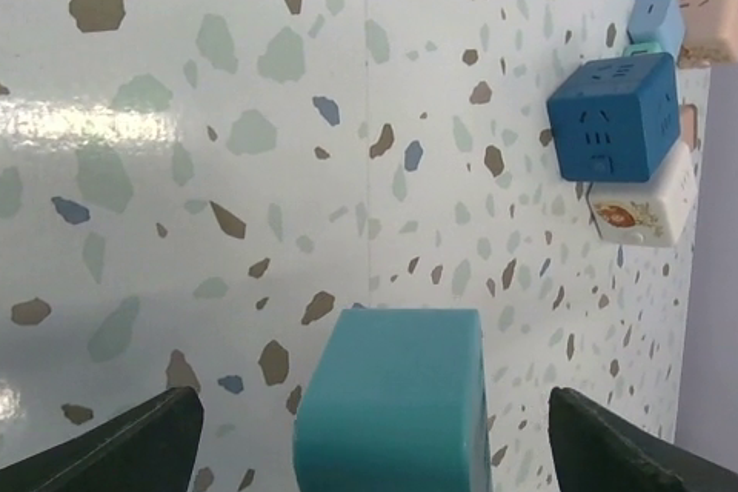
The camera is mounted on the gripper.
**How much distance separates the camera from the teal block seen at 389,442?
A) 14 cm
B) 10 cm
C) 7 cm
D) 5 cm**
B)

